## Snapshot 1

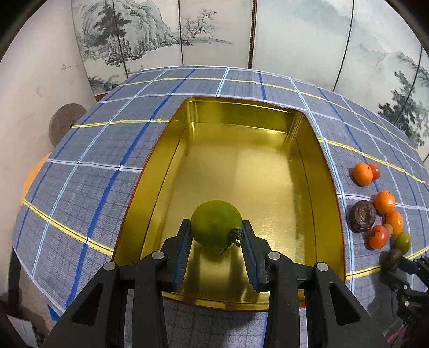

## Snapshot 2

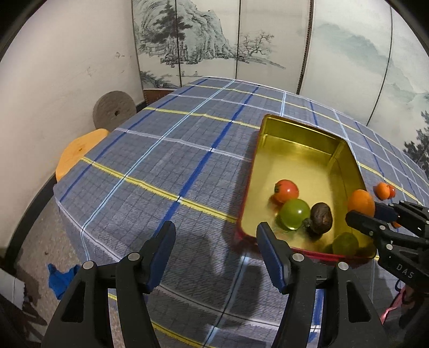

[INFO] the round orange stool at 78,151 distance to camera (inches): 21.0
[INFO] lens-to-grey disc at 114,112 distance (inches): 47.3
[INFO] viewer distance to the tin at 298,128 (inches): 10.6
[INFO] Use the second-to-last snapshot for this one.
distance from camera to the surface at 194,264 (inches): 5.4
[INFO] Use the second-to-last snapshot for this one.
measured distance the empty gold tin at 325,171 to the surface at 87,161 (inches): 13.2
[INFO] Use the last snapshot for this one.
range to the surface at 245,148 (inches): 11.1
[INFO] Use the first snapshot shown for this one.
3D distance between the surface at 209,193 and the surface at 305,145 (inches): 5.5
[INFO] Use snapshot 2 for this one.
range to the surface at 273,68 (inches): 30.7
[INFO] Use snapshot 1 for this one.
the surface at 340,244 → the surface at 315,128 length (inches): 9.4
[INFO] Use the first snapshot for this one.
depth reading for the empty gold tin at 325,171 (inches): 5.6
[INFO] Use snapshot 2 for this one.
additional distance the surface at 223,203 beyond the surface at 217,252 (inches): 1.7
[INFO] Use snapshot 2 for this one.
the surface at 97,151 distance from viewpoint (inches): 10.9
